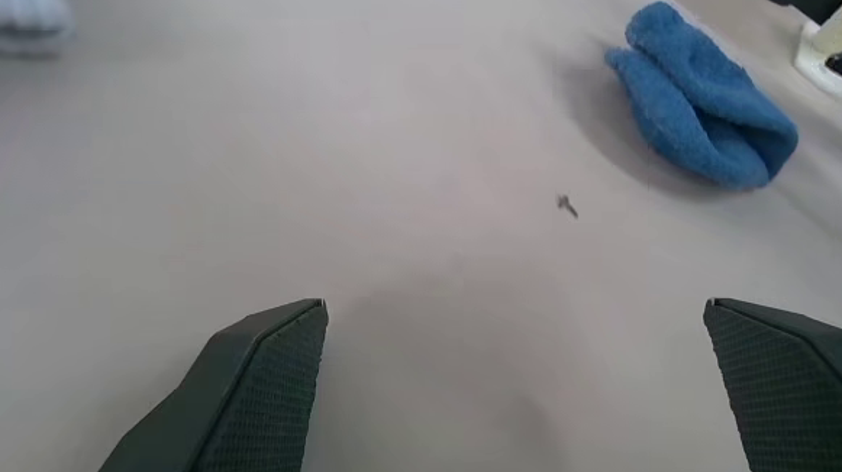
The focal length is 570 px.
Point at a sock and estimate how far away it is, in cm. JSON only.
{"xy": [703, 100], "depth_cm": 21.4}
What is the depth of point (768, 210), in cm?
24.3
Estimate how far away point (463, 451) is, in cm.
11.1
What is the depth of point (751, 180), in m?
0.218
